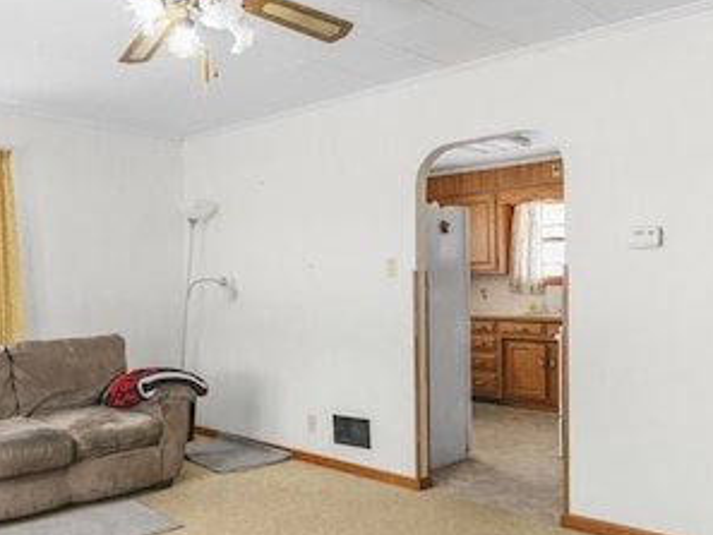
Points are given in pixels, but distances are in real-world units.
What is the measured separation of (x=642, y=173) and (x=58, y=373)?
3534 mm

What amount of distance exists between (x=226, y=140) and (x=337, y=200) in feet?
4.38

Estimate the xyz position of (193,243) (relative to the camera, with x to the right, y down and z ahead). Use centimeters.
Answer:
(-146, -21, 618)

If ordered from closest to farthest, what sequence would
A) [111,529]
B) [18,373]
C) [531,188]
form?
[111,529] < [18,373] < [531,188]

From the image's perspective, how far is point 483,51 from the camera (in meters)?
4.27

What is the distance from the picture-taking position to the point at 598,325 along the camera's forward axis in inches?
159

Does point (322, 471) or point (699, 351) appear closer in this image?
point (699, 351)

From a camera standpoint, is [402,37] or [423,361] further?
[423,361]

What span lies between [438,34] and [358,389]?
236 centimetres

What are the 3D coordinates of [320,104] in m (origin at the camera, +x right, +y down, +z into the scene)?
(-0.29, -1.17, 5.23)

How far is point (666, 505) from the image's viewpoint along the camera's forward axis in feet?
12.5

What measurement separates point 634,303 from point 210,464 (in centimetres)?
284

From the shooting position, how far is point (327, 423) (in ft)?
17.0

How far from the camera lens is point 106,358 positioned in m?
4.71

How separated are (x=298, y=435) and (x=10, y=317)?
2288mm

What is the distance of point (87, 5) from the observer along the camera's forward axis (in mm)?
3182

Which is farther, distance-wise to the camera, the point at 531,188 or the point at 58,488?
the point at 531,188

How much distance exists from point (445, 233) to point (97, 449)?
9.69ft

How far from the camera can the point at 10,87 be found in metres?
4.43

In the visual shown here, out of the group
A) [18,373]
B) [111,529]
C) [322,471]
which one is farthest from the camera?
[322,471]

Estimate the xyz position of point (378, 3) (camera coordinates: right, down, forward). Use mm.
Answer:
(71, -1217, 3432)

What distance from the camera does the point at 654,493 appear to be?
12.6 ft

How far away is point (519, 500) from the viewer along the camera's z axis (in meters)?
4.57
